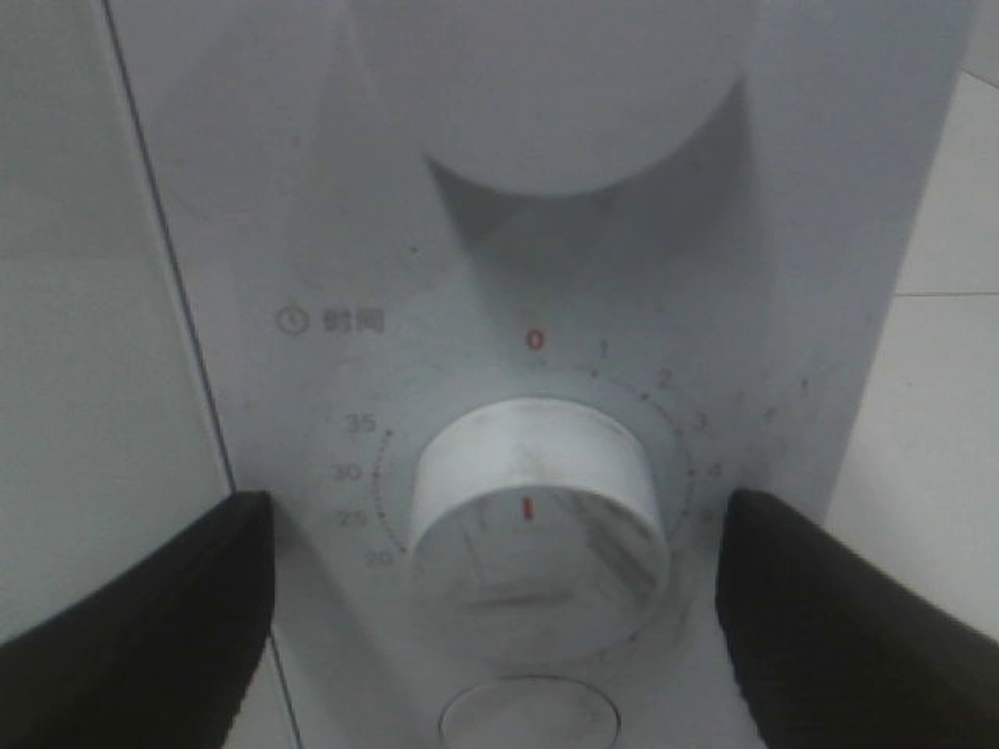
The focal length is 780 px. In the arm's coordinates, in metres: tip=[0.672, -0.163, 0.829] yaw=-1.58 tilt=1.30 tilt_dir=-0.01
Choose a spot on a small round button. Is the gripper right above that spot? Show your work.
Small round button: at (525, 721)
Spot straight below the gripper: (500, 547)
Error right in the image ≈ 0.005 m
Error up in the image ≈ 0.000 m
Image right, in the arm's axes = (cos(yaw), sin(yaw)) = (cos(-1.58), sin(-1.58)) = (-0.009, -1.000)
Image up, in the arm's axes = (-sin(yaw), cos(yaw)) = (1.000, -0.009)
Move = error right · image right + error up · image up = 0.005 · (-0.009, -1.000) + 0.000 · (1.000, -0.009) = (0.000, -0.005) m
Goal = tip + move = (0.672, -0.163) + (0.000, -0.005) = (0.672, -0.168) m
Distance to move = √(0.000² + (-0.005)²) = 0.005 m
Lined up (within 0.02 m)? 0.005 < 0.02, so yes
